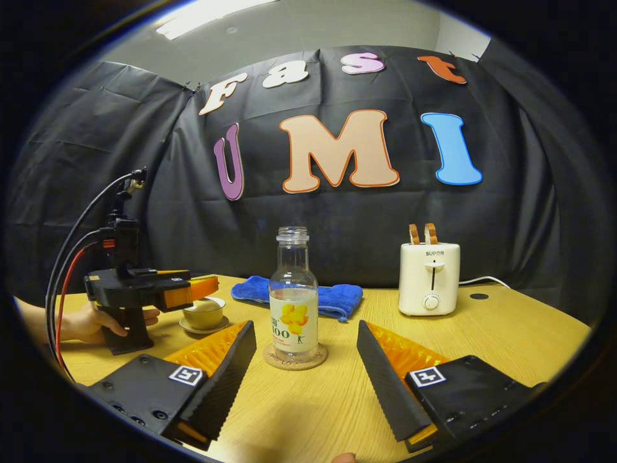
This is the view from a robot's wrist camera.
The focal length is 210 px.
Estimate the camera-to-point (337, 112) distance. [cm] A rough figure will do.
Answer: I'd say 65 cm.
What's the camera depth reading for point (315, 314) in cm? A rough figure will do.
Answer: Around 25 cm.
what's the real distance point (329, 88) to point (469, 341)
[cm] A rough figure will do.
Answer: Roughly 102 cm.
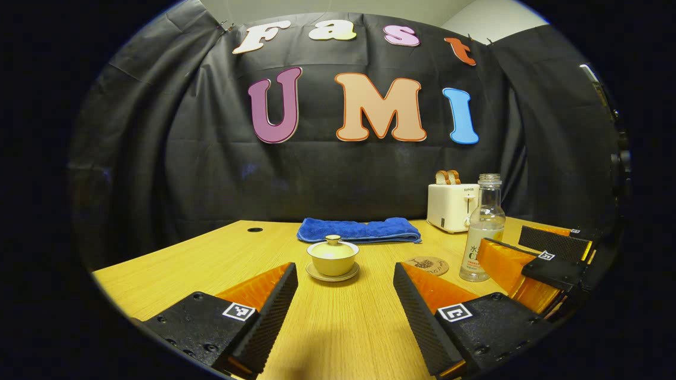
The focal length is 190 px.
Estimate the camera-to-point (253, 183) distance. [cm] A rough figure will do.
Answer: I'd say 72 cm.
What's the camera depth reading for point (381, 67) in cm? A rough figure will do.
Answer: Around 63 cm.
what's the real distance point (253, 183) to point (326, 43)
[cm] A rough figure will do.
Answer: Roughly 79 cm.
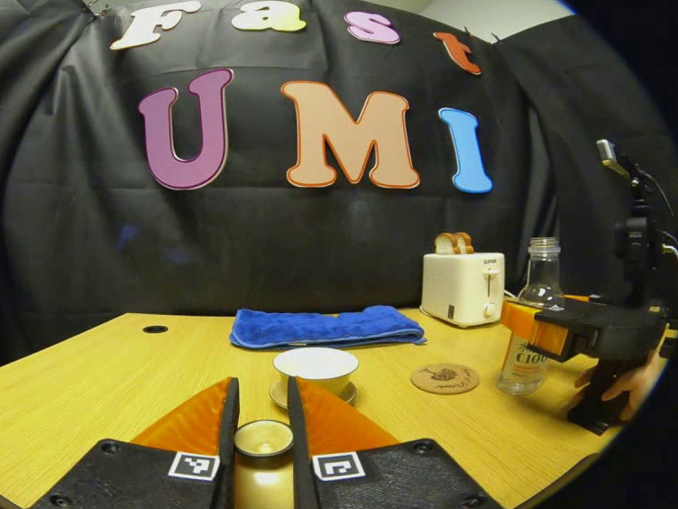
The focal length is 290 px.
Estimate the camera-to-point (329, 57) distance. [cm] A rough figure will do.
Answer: I'd say 65 cm.
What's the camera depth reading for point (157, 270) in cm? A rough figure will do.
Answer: Around 60 cm.
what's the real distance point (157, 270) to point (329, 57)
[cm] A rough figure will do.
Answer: Roughly 82 cm.
